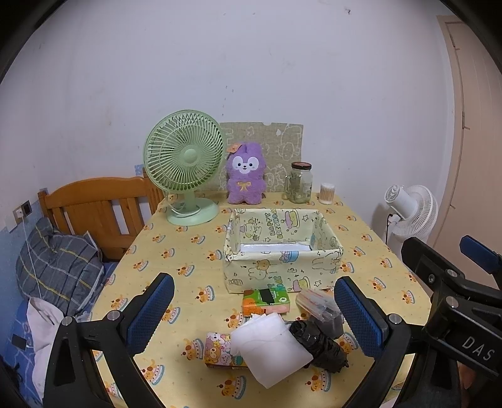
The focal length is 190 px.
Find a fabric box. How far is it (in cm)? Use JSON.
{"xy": [286, 257], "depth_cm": 28.6}
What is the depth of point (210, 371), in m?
0.200
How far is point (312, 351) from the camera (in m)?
0.195
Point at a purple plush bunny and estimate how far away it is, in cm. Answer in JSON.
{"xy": [246, 185], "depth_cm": 64.3}
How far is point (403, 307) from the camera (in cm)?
26.5
